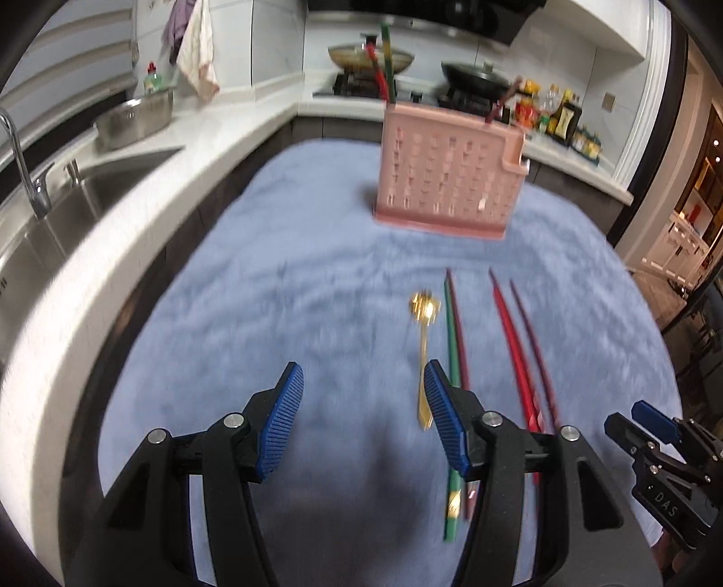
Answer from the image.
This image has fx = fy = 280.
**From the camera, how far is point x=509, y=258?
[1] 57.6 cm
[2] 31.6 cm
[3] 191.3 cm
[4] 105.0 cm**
2

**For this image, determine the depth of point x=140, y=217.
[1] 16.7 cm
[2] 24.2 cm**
2

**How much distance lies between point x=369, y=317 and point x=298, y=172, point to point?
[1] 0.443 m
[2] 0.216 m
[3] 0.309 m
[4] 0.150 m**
3

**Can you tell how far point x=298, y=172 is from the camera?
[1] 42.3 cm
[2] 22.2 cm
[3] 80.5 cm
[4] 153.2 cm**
1

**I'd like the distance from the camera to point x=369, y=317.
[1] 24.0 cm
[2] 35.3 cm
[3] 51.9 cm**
1

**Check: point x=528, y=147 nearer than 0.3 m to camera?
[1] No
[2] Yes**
1

